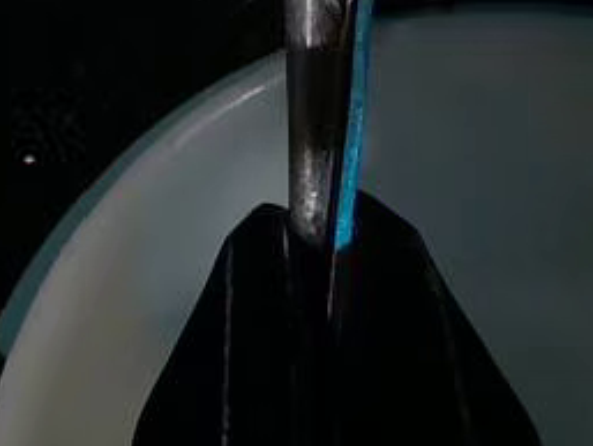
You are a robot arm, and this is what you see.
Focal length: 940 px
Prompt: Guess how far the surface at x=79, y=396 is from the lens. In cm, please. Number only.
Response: 17.3

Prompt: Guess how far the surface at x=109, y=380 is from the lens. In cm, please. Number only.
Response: 17.7

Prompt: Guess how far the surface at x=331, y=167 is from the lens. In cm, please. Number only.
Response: 9.1

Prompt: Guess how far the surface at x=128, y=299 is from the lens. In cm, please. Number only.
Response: 17.9

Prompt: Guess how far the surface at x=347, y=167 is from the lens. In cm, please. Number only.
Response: 9.2

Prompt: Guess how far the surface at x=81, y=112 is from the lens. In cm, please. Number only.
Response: 27.1

